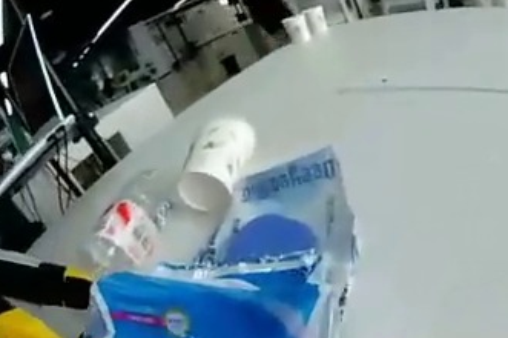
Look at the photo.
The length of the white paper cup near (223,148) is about 99 millimetres.
